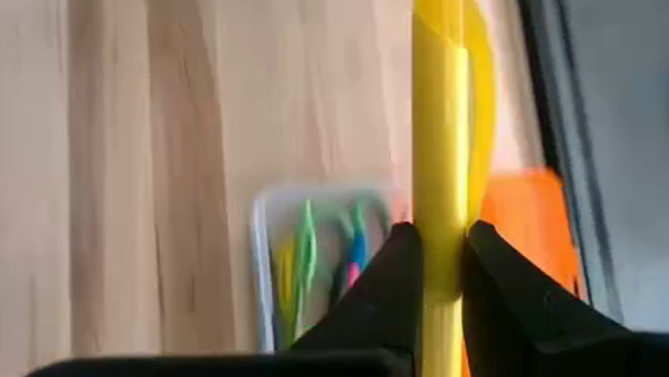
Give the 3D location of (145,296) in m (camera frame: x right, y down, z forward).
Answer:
(-0.108, 0.062, 0.311)

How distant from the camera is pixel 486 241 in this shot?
91 millimetres

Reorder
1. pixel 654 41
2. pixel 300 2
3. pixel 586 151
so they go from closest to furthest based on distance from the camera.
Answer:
pixel 300 2
pixel 586 151
pixel 654 41

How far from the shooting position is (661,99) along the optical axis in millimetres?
2409

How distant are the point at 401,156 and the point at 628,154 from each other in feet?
7.222

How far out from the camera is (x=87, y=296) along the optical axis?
297mm

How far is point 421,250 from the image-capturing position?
0.092m

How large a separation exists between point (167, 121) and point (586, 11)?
2.416 m

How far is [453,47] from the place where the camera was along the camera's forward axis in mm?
90

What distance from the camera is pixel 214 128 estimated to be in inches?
13.56

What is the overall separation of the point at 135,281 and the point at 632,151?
2.425 meters

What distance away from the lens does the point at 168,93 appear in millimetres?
333

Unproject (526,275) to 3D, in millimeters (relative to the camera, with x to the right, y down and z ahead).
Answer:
(29, 13, 76)

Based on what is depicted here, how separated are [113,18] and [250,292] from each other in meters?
0.193

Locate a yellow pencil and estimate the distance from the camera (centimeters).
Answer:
(445,123), 9.3 centimeters

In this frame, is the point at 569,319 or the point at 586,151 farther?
the point at 586,151

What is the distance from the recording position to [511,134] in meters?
0.481

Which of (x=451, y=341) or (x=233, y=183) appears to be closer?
(x=451, y=341)
